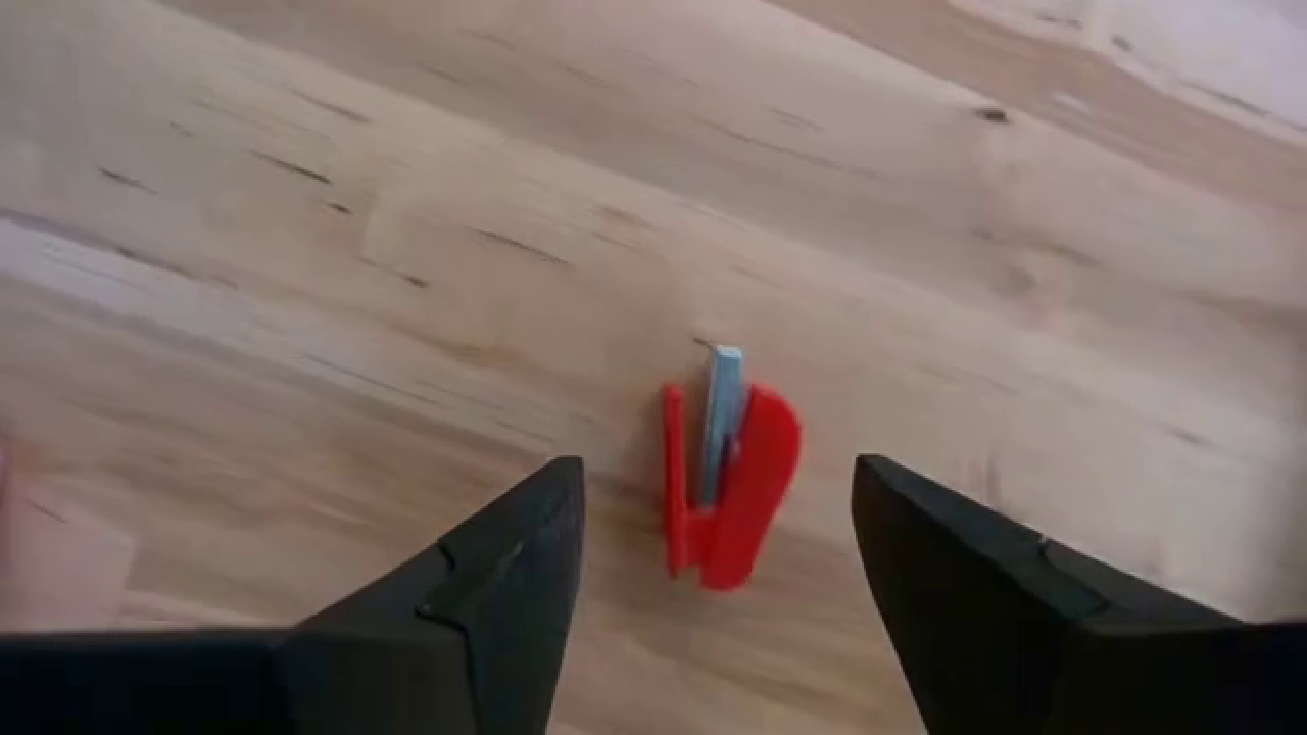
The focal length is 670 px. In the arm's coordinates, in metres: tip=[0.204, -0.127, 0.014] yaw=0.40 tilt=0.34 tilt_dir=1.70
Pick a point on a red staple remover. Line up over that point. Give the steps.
Red staple remover: pixel (715, 533)
Where the gripper would land: (709, 458)
Error right in the image ≈ 0.000 m
Error up in the image ≈ -0.014 m
Image right, in the arm's axes = (cos(yaw), sin(yaw)) = (cos(0.40), sin(0.40)) = (0.921, 0.389)
Image up, in the arm's axes = (-sin(yaw), cos(yaw)) = (-0.389, 0.921)
Move = error right × image right + error up × image up = 0.000 × (0.921, 0.389) + (-0.014) × (-0.389, 0.921) = (0.005, -0.013) m
Goal = tip + move = (0.204, -0.127) + (0.005, -0.013) = (0.209, -0.140) m
Length of the move = √(0.005² + (-0.013)²) = 0.014 m
Lined up before the move (within 0.02 m)? 0.014 < 0.02, so yes
